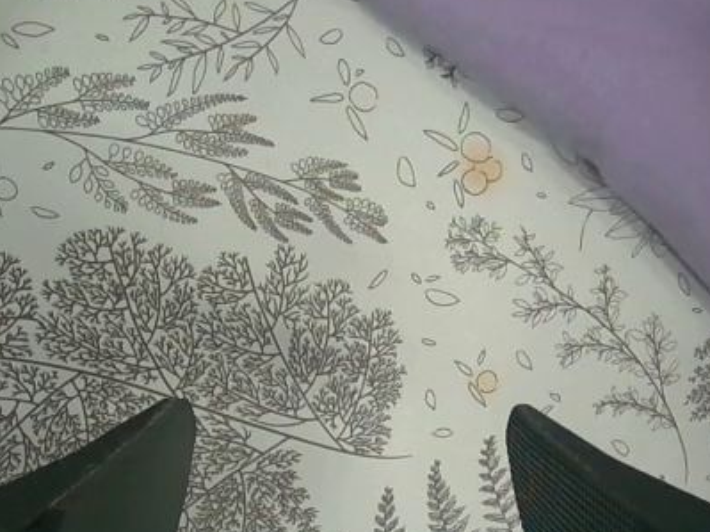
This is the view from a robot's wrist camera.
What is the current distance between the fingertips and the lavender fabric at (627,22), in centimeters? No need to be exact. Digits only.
14
